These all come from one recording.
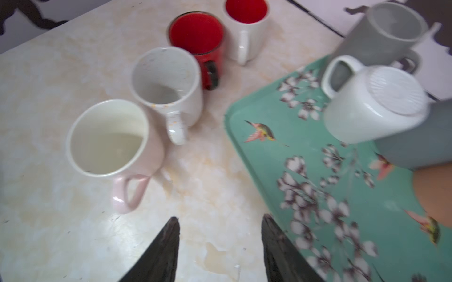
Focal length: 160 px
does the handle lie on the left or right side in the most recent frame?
right

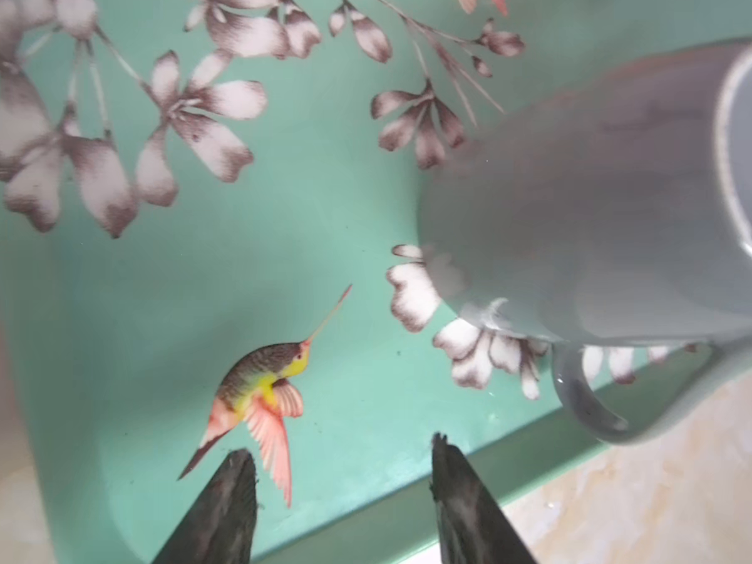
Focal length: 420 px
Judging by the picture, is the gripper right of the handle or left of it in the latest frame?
left

